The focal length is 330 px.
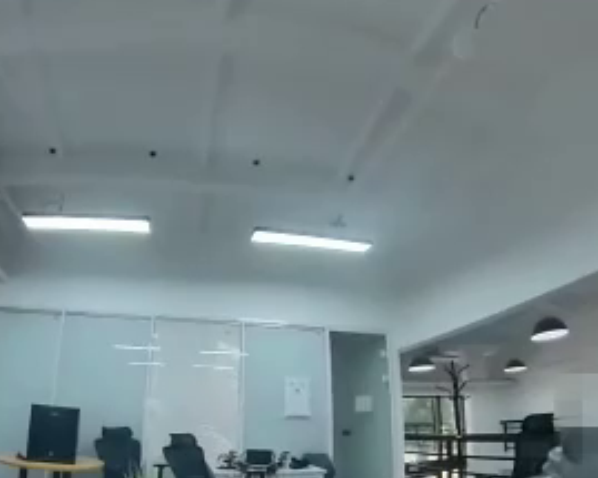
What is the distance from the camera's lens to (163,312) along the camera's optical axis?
3768mm

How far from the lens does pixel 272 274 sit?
14.921ft

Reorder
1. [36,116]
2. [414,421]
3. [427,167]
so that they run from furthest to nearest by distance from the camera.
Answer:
[414,421] → [427,167] → [36,116]

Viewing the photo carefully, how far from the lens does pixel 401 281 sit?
5.17 meters

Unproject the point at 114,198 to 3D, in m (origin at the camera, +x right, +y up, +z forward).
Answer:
(-2.194, 0.587, 3.776)

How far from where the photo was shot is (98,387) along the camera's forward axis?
9.916 ft

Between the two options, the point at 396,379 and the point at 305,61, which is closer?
the point at 305,61

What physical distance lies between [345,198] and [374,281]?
4.699ft

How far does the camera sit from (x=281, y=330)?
419.4cm

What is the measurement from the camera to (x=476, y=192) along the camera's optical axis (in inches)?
170.57

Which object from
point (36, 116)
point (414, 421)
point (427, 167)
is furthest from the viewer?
point (414, 421)

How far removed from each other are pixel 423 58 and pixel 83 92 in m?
2.90

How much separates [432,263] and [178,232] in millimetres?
3507

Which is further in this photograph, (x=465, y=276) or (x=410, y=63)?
(x=465, y=276)

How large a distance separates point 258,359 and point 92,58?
3564mm

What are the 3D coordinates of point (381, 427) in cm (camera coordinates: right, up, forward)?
(124.2, -250.2, 416.4)

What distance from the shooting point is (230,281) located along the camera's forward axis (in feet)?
14.08

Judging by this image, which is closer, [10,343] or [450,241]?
[10,343]

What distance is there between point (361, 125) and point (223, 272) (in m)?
2.38

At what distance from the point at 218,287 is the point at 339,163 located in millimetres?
2071

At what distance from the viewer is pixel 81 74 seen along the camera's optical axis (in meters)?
2.51

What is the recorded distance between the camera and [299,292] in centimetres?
455.7

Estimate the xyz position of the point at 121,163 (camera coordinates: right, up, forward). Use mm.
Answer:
(-1888, 921, 3437)
